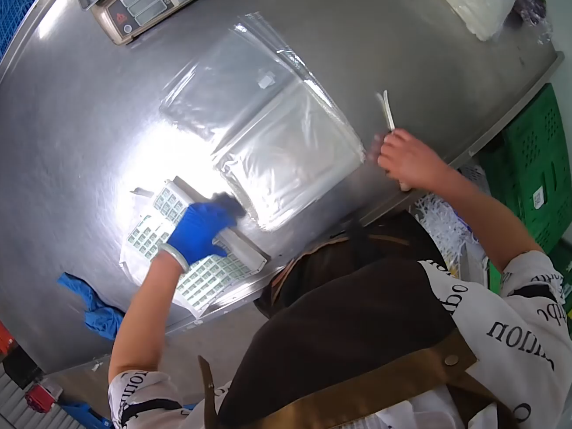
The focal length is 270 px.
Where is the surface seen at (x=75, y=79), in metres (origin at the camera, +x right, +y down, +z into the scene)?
(-0.457, -0.304, 0.407)

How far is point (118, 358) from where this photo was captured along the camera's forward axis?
0.956ft

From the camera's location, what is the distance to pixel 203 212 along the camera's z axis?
0.44 metres

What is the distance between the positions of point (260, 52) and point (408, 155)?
1.027ft

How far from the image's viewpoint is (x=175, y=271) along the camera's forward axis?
0.38 m

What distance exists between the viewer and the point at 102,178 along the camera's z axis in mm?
488

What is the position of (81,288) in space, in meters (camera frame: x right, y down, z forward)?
(-0.544, 0.212, 0.559)

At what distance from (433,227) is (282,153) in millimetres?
773

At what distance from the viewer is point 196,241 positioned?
0.42 m

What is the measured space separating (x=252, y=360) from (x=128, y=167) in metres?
0.46

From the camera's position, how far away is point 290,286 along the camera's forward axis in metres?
0.40

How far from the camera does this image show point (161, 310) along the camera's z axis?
352 millimetres

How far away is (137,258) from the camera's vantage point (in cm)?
54.3

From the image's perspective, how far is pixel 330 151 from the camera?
1.558ft

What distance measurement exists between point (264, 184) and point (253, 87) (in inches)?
7.01

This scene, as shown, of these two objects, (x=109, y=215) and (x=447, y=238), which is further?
(x=447, y=238)

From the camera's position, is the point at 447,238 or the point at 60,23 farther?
the point at 447,238

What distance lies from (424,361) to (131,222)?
22.74 inches

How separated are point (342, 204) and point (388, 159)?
13.5 cm

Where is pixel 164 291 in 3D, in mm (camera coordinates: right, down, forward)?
(-177, 118, 361)

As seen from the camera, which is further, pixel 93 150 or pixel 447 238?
pixel 447 238
